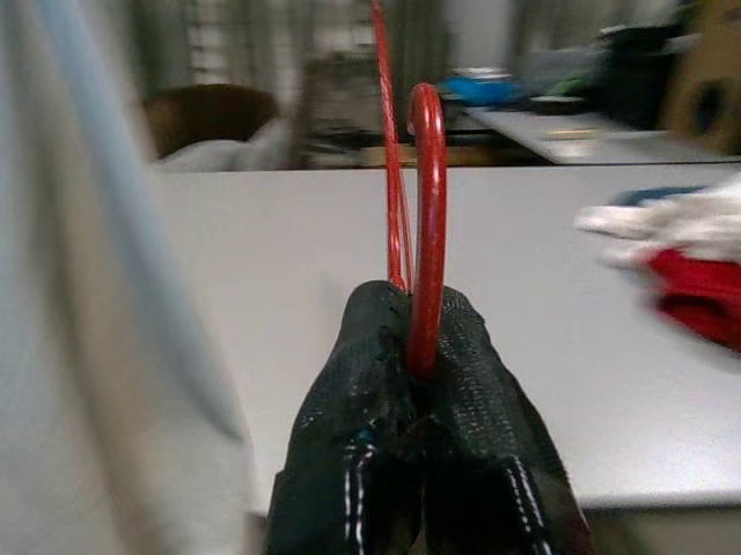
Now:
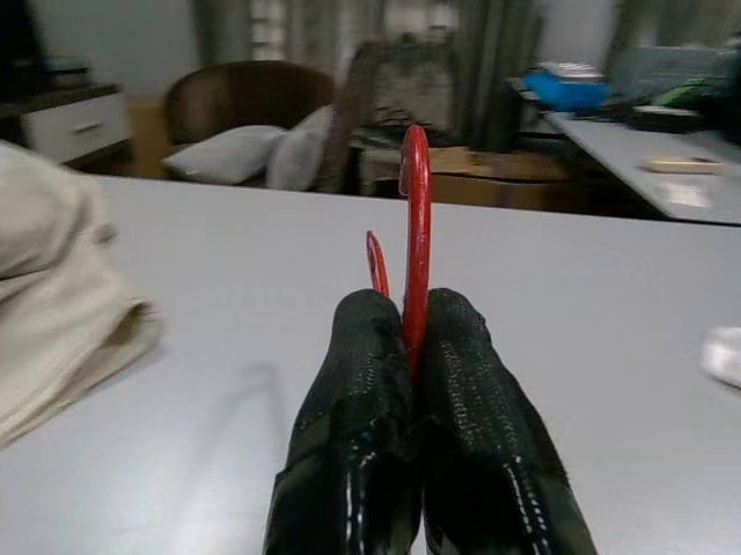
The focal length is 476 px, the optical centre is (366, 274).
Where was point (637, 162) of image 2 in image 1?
[539, 135]
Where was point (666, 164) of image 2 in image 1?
[559, 134]
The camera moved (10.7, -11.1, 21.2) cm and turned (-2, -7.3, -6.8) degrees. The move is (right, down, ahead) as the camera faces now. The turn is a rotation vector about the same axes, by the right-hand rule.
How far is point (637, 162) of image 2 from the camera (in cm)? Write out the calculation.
In image 1: (539, 135)
Lens distortion: small
Without the rotation = (539, 135) rotated by (2, 7.3, 6.8) degrees = (631, 135)
Shift in y = 135 - 162 = -27 px
Pixels from centre = 135 - 274 = -139 px
Depth = (focal length · move down - pixels from centre · move ahead) / shift = (476 · (-11.1) - (-139) · 21.2) / (-27) = (-5283.6 - (-2946.8)) / (-27) = -2336.8 / (-27) = 86.5 cm
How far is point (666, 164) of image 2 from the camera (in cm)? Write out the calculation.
In image 1: (559, 134)
Lens distortion: small
Without the rotation = (559, 134) rotated by (2, 7.3, 6.8) degrees = (654, 135)
Shift in y = 135 - 164 = -29 px
Pixels from centre = 135 - 274 = -139 px
Depth = (focal length · move down - pixels from centre · move ahead) / shift = (476 · (-11.1) - (-139) · 21.2) / (-29) = (-5283.6 - (-2946.8)) / (-29) = -2336.8 / (-29) = 80.6 cm
